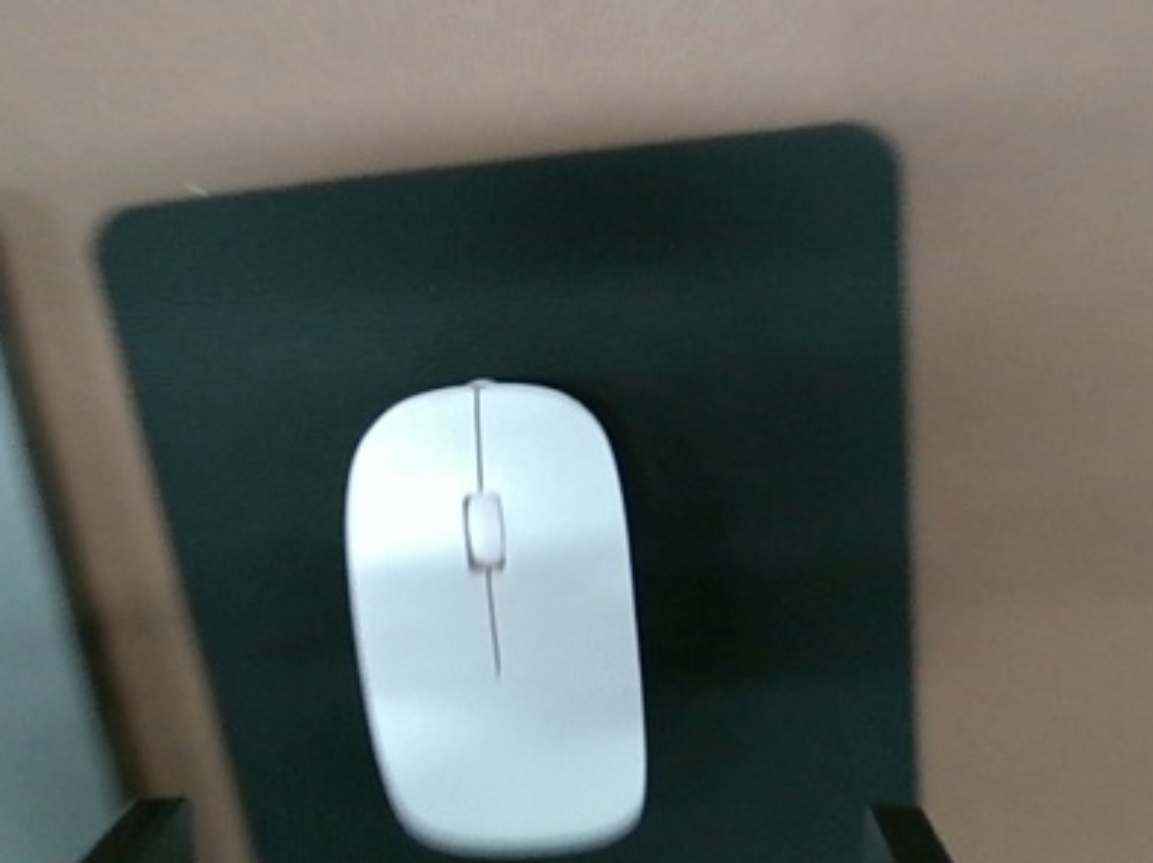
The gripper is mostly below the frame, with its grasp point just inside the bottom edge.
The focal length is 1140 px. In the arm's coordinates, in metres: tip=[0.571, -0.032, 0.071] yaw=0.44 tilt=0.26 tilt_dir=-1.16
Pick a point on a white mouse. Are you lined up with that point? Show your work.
White mouse: pixel (487, 513)
Going straight down, the gripper lands at: (558, 546)
Error right in the image ≈ -0.015 m
Error up in the image ≈ 0.009 m
Image right, in the arm's axes = (cos(yaw), sin(yaw)) = (cos(0.44), sin(0.44)) = (0.905, 0.426)
Image up, in the arm's axes = (-sin(yaw), cos(yaw)) = (-0.426, 0.905)
Move = error right × image right + error up × image up = -0.015 × (0.905, 0.426) + 0.009 × (-0.426, 0.905) = (-0.017, 0.002) m
New position = tip + move = (0.571, -0.032) + (-0.017, 0.002) = (0.554, -0.030) m
Distance to move = √((-0.017)² + 0.002²) = 0.017 m
Lined up (within 0.02 m)? 0.017 < 0.02, so yes
